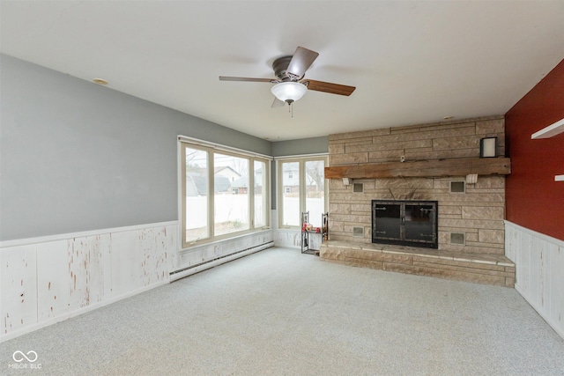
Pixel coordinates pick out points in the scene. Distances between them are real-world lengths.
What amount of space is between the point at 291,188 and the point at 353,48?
13.3 ft

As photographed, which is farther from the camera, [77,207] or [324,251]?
[324,251]

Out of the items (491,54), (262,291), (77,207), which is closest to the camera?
(491,54)

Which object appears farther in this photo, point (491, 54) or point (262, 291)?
point (262, 291)

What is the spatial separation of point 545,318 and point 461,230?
181 centimetres

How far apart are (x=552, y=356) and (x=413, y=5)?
2848mm

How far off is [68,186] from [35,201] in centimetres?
29

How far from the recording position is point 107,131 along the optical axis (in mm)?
3016

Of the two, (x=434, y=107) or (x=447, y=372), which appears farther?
(x=434, y=107)

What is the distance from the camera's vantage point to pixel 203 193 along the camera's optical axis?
4.34 m

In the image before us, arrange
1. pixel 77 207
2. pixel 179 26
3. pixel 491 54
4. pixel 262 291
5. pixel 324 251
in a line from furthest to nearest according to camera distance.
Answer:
1. pixel 324 251
2. pixel 262 291
3. pixel 77 207
4. pixel 491 54
5. pixel 179 26

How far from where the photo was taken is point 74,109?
2.73 m

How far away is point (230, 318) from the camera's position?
2699 millimetres

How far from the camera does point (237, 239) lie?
5.07 metres

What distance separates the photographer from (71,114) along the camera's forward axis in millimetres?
2711

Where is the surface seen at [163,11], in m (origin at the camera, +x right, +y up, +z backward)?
(-0.76, 1.14, -1.69)

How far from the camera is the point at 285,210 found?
6082mm

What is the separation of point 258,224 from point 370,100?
349cm

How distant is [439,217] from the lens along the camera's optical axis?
446 cm

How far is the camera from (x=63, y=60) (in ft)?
7.74

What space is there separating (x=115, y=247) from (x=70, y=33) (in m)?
2.20

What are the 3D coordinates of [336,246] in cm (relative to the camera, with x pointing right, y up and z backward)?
(99, -106, -480)

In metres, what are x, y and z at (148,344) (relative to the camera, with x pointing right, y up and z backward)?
(-1.13, -1.33, -2.24)
